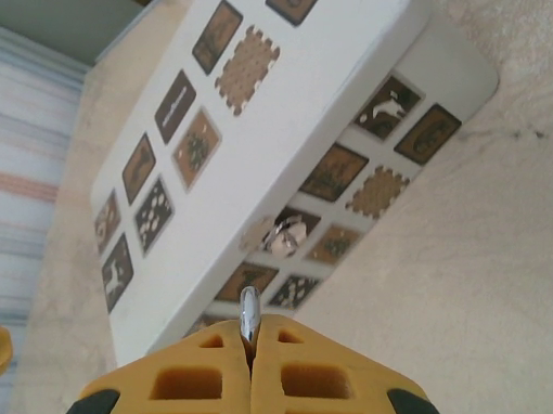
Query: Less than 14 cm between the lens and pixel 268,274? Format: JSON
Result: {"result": false}
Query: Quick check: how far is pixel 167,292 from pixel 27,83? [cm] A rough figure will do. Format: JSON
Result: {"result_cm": 74}
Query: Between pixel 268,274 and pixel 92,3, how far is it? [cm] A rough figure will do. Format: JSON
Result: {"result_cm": 71}
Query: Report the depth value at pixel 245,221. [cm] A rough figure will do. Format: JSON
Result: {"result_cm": 19}
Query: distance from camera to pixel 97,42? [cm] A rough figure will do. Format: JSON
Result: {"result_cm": 80}
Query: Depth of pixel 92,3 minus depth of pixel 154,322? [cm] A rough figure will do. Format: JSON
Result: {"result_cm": 50}
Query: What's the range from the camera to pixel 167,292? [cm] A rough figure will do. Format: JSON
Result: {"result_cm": 22}
